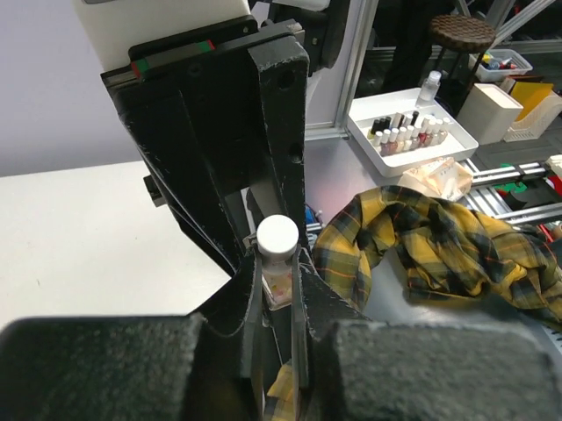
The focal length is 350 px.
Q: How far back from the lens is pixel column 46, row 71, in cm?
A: Looking through the camera, pixel column 46, row 71 is about 64.6cm away.
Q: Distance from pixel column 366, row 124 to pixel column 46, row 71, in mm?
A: The straight-line distance between pixel column 46, row 71 and pixel column 366, row 124 is 694mm.
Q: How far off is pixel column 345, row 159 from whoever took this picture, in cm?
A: The z-distance from the camera to pixel column 345, row 159 is 83.7cm.
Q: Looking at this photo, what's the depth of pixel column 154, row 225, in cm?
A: The camera is separated from pixel column 154, row 225 by 68.3cm.
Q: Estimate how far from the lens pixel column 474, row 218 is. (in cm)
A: The depth of pixel column 474, row 218 is 59.9cm.
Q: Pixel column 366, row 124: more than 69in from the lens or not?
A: no
